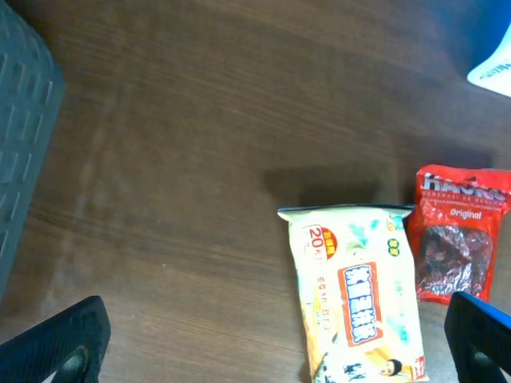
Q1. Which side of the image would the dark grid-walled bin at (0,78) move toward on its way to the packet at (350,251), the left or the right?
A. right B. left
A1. A

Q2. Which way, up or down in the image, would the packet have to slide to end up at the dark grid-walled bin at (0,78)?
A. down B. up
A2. B

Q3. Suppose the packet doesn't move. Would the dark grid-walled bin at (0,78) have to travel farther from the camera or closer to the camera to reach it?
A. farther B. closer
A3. A

